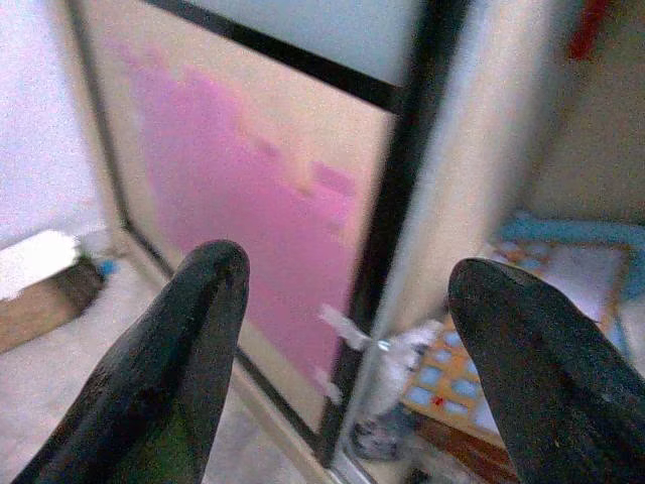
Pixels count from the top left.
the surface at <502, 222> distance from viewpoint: 70.2 cm
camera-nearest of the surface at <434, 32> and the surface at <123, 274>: the surface at <434, 32>
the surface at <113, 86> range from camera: 77.0 cm
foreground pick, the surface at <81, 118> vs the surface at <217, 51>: the surface at <217, 51>
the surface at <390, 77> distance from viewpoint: 31.4 cm
